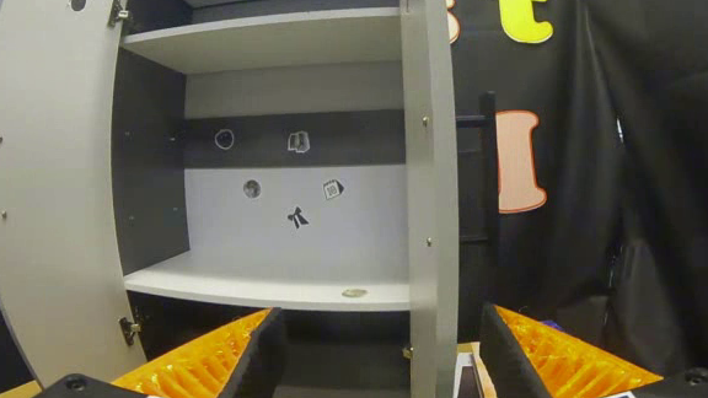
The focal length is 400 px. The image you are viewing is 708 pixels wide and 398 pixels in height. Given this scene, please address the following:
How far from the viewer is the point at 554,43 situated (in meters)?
1.033

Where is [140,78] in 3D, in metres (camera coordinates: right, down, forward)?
(-0.403, -0.239, 0.633)

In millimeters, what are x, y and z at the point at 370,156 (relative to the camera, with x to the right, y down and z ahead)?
(34, -99, 816)

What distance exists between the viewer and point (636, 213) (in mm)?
909

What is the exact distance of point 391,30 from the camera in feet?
1.858

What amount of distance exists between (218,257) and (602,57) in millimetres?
1206

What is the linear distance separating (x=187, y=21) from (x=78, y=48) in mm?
392

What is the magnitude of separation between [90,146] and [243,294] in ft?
1.143

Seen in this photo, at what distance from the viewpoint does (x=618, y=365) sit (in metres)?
0.088

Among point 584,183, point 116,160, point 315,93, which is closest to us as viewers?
point 116,160

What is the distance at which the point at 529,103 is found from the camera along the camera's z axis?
1.055m

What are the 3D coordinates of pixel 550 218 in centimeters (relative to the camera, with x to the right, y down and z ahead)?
(56.7, 7.8, 106.2)

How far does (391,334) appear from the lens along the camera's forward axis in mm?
770

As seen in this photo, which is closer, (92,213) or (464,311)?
(92,213)

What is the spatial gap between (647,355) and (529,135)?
81.1 cm

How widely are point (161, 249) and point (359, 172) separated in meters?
0.451

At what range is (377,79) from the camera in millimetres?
797

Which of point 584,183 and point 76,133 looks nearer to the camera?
point 76,133

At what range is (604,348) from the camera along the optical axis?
0.941 meters

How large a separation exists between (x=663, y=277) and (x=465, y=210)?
60.7cm

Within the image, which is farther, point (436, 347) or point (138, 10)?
point (138, 10)

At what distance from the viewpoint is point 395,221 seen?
0.824 m

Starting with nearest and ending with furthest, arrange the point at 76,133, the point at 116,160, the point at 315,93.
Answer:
the point at 76,133
the point at 116,160
the point at 315,93
